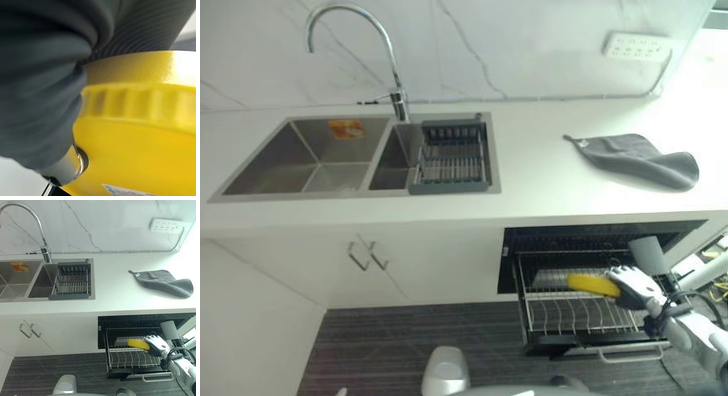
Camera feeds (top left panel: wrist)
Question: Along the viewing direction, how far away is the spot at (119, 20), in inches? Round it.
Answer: Approximately 3 inches.

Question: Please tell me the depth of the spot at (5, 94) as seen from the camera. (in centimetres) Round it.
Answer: Approximately 5 centimetres.

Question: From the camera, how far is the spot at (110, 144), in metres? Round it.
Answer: Approximately 0.09 metres.

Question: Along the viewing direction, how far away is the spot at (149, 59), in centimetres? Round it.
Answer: Approximately 7 centimetres.

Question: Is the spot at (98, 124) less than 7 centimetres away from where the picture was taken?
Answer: No.

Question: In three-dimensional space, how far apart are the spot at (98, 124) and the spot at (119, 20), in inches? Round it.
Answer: Approximately 2 inches.

